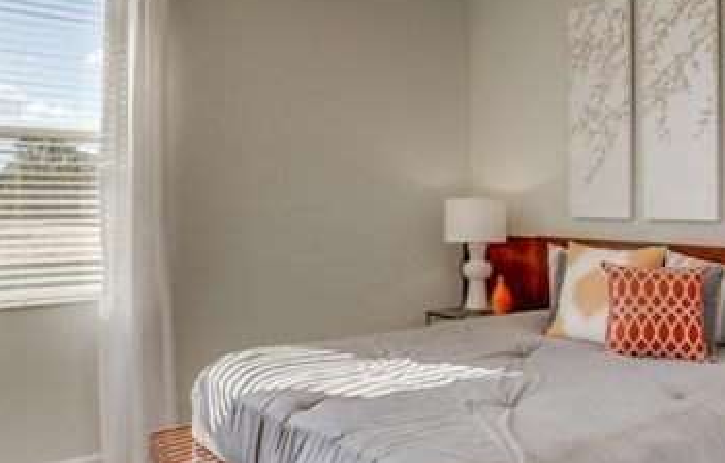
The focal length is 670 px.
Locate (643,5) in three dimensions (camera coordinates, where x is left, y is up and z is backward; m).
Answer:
(-1.42, 1.14, -3.23)

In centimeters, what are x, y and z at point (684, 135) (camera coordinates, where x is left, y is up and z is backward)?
(-154, 46, -307)

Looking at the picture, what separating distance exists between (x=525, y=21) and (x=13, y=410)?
3312mm

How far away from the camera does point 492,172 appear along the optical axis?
4234 millimetres

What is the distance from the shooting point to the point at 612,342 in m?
2.54

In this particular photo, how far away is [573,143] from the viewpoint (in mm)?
3636

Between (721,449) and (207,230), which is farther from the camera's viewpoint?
(207,230)

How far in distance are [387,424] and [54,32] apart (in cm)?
239

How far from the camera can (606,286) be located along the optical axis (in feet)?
8.96

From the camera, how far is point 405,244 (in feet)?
13.6

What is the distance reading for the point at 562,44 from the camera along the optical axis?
3.70 metres

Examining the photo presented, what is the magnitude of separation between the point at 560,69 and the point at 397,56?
38.8 inches

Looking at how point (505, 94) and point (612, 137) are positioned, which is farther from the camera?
point (505, 94)

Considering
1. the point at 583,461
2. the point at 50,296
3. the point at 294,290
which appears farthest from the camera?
the point at 294,290

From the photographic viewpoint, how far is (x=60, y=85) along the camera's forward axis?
10.2 feet

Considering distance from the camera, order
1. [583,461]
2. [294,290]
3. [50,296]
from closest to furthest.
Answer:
[583,461] → [50,296] → [294,290]

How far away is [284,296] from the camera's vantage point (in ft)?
12.1

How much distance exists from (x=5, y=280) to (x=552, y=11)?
3080 millimetres

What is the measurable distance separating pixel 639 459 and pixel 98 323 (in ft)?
7.95

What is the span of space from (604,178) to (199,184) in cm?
209

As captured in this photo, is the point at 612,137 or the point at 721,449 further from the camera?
the point at 612,137

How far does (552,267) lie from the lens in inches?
130

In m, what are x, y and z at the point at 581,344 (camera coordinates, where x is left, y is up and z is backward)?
(-0.89, -0.46, -2.67)
